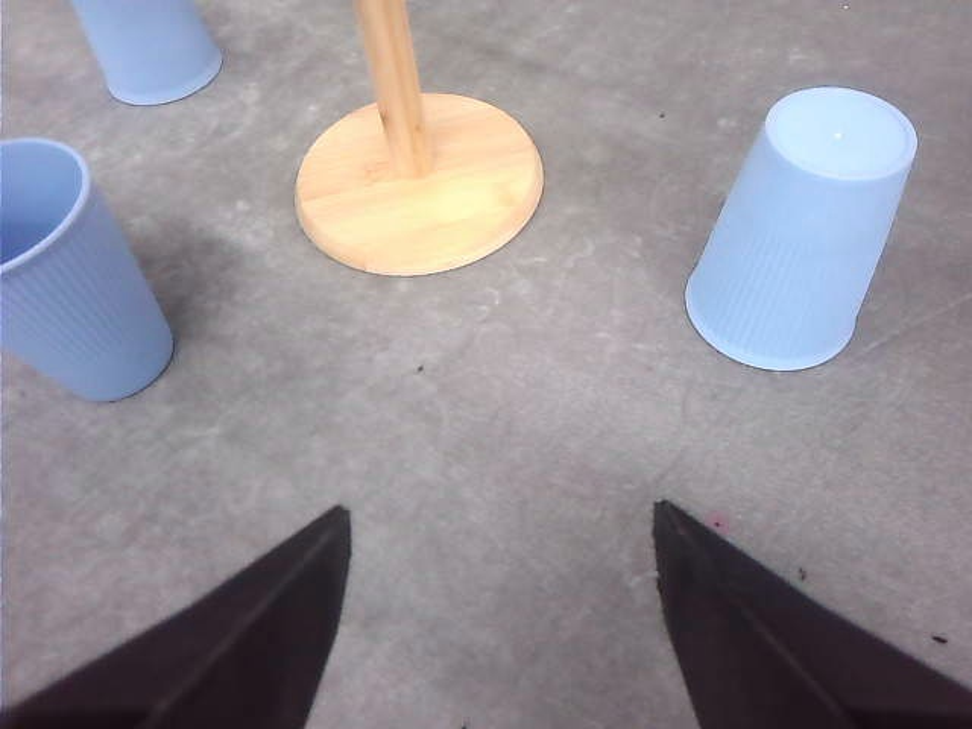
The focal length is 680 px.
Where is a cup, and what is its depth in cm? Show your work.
Position in the image: (781, 277)
Endpoints: (744, 362), (869, 95)
Size in the image = sqrt((869 - 744)^2 + (362 - 95)^2) = 295 px
True size ≈ 12.5 cm
Distance from the camera = focal length * true size / size in the image = 680 * 12.5 / 295 = 28.8 cm
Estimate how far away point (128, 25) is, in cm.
44.6
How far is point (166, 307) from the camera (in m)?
0.381
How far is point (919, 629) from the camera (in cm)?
26.7
